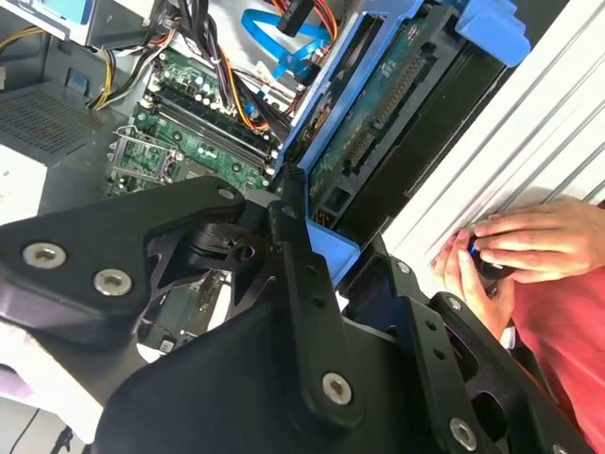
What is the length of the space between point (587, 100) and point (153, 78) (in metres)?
0.470

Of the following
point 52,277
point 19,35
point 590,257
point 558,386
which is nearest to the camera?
point 52,277

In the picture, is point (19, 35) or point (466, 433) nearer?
point (466, 433)

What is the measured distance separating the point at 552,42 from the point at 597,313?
17.46 inches

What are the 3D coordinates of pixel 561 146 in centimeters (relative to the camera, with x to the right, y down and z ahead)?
(30.3, -9.2, 43.1)

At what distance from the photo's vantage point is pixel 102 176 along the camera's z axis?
439 mm

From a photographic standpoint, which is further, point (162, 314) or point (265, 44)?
point (162, 314)

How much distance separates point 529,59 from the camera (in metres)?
0.386

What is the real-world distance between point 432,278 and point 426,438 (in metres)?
0.468

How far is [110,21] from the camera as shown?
26.6 centimetres

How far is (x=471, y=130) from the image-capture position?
42.5 cm

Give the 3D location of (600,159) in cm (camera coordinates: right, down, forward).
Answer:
(35.3, -7.8, 43.6)

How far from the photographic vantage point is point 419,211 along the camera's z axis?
1.581 ft

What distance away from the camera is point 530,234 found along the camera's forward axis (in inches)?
16.53

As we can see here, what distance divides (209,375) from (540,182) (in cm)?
50.4

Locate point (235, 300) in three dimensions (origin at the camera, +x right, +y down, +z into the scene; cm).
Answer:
(-1.8, 2.1, 10.5)

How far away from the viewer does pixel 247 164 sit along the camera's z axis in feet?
1.425

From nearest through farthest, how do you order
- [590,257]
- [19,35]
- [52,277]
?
1. [52,277]
2. [19,35]
3. [590,257]

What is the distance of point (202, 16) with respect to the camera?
0.947 ft

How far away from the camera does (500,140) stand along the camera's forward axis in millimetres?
431

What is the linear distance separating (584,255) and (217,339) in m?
0.478

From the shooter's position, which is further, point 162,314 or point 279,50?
point 162,314

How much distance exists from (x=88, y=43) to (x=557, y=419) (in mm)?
313
